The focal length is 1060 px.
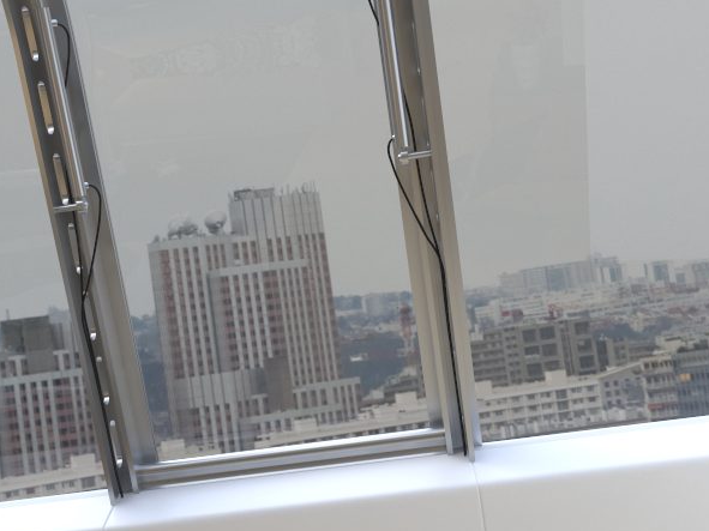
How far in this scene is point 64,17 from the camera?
14.2 feet

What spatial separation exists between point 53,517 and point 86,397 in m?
0.56

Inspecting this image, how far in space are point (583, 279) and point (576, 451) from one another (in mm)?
731

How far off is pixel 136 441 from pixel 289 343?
2.67ft

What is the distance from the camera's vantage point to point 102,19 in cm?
438

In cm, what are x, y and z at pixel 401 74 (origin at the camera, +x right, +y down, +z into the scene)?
(18, -73, 416)

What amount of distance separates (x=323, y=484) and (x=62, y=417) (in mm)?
1262

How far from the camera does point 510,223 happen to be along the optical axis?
4555 mm

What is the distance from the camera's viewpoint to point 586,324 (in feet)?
15.2

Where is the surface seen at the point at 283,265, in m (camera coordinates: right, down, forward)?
(-0.31, 0.00, 4.59)

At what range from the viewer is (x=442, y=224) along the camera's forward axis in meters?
4.23

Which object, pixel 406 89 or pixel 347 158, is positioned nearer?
pixel 406 89

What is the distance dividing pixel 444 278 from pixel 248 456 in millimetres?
1167

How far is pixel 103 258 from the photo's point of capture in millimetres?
4548

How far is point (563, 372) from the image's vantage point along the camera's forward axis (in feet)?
15.4

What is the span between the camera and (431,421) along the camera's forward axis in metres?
4.70

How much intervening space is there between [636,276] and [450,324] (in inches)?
31.9

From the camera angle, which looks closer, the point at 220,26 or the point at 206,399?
the point at 220,26

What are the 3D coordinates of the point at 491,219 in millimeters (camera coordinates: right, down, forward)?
(573, -190, 4550)

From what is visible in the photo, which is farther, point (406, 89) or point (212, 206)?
point (212, 206)

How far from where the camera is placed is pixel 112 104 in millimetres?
4456
